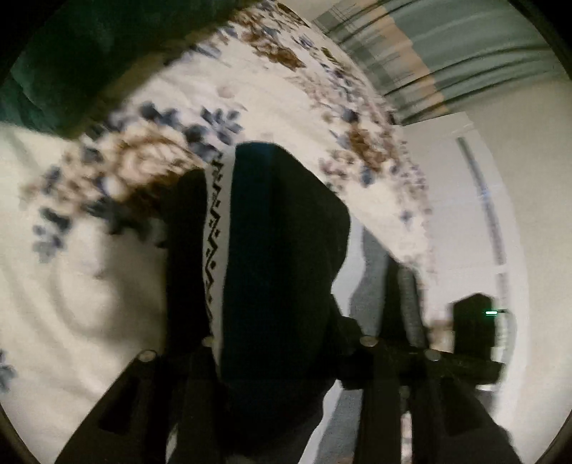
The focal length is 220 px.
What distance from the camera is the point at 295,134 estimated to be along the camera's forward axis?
0.29 metres

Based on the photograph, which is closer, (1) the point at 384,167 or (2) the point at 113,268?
(2) the point at 113,268

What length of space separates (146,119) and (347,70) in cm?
73.3

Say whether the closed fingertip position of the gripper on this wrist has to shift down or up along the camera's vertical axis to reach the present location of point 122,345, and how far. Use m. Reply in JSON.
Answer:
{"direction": "down", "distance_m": 0.046}

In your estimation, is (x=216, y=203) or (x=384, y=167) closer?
(x=216, y=203)

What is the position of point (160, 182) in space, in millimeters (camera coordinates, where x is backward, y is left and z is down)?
(-167, 112, -52)

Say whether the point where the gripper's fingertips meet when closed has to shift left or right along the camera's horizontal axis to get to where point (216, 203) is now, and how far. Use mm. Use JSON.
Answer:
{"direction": "left", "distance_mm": 29}

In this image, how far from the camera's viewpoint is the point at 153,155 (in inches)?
6.52

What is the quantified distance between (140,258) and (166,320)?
53 millimetres

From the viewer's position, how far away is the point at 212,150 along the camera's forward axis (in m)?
0.21

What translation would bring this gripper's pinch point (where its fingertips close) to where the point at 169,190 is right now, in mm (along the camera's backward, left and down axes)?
(-36, 102, -79)

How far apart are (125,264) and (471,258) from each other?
1013 mm

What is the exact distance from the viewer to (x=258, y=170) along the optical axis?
3.37 inches

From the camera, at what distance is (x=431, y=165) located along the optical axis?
86.5 cm

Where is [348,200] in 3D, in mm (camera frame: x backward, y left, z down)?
(-342, -99, -66)

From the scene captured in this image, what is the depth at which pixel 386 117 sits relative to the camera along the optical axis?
0.71 meters

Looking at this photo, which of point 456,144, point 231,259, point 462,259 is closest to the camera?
point 231,259

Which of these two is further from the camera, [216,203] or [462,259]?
[462,259]

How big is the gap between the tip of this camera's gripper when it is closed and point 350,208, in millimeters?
248

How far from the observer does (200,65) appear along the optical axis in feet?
0.68

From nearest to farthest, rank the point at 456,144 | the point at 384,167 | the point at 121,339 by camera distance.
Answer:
1. the point at 121,339
2. the point at 384,167
3. the point at 456,144

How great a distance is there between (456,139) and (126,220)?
1.29 metres

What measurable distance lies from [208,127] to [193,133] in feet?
0.07

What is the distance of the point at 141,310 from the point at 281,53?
491mm

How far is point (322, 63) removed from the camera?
1.450ft

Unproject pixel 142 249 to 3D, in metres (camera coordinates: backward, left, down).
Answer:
(-0.148, 0.115, 0.006)

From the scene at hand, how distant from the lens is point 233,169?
0.09 meters
